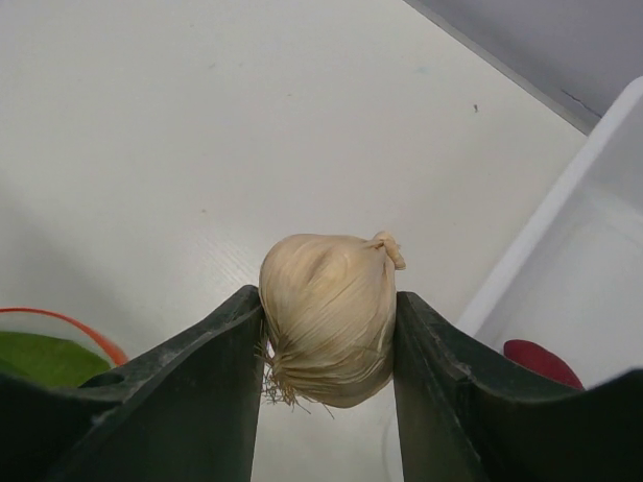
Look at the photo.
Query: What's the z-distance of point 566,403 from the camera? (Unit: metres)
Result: 0.040 metres
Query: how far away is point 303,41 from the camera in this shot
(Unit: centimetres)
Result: 56.9 centimetres
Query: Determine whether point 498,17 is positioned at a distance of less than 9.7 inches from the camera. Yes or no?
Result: no
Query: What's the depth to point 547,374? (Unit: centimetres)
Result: 37.4 centimetres
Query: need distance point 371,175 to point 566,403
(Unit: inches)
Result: 18.3 inches
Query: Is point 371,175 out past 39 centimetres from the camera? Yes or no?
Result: yes
